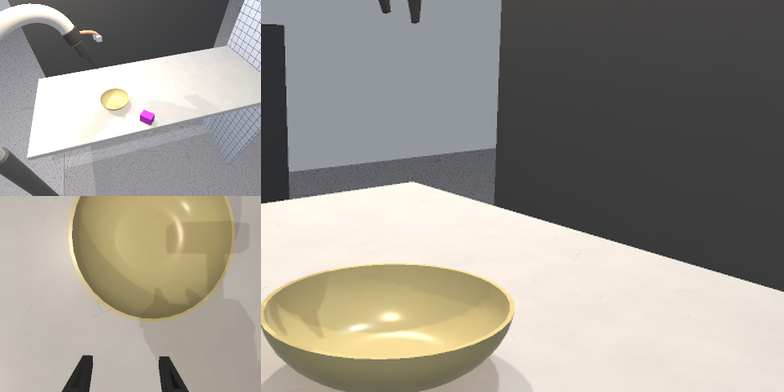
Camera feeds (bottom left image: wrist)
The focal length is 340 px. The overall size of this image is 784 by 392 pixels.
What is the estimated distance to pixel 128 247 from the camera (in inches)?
13.35

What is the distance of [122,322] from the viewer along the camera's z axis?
13.85 inches

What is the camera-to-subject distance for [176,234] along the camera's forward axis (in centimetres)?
34.9

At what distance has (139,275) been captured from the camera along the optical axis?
345 mm

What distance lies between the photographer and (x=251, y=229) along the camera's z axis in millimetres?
372

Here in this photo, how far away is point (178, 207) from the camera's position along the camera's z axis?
0.343m

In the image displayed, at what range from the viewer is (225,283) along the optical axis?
37.2 cm

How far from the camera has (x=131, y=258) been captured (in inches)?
13.44
